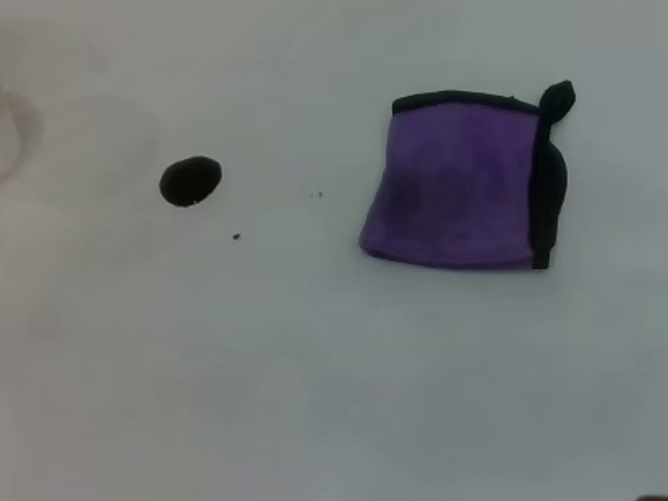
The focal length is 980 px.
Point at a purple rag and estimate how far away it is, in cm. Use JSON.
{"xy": [475, 180], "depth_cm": 58.8}
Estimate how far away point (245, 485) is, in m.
0.505
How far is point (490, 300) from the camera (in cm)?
55.6
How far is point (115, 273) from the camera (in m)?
0.577
